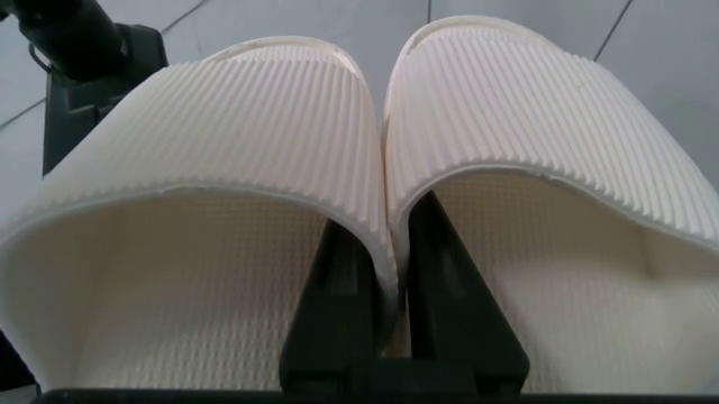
The z-distance from the camera to the spot at pixel (686, 140) is 0.309 m.
